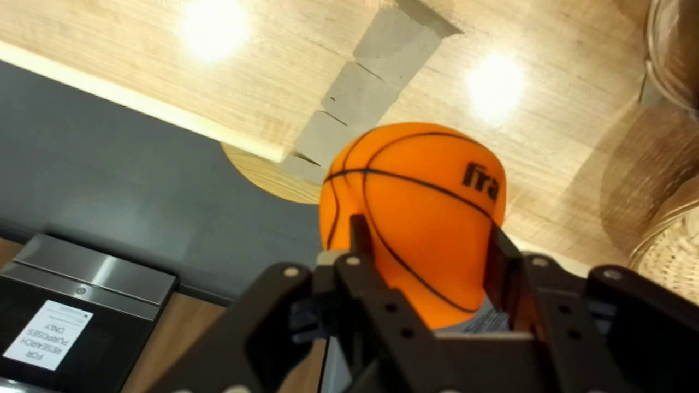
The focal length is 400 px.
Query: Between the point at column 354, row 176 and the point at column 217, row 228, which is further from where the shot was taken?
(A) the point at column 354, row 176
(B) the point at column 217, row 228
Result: (B)
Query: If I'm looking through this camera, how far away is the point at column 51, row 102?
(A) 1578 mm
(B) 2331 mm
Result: (A)
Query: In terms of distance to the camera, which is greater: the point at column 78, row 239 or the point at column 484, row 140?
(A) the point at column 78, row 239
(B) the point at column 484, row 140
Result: (A)
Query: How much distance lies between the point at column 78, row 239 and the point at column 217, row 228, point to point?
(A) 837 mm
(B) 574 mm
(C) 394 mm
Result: (A)
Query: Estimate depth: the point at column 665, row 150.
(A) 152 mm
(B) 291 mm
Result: (B)
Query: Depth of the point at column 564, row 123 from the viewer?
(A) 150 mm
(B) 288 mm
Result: (B)
